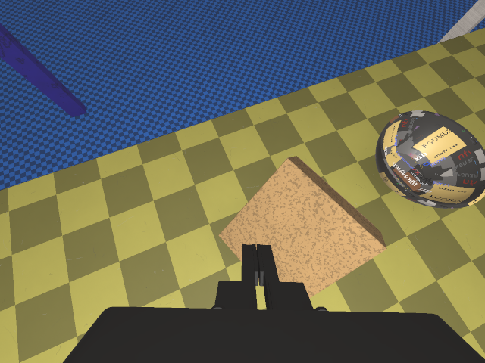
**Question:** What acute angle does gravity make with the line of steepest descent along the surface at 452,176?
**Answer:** 35 degrees

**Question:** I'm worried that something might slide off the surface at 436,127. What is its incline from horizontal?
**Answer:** 67 degrees

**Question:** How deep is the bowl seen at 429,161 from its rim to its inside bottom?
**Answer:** 50 mm

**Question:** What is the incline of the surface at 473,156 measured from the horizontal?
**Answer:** 72 degrees

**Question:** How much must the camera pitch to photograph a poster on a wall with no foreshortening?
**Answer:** 71 degrees

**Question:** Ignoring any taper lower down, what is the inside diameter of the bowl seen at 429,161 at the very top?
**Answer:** 120 mm

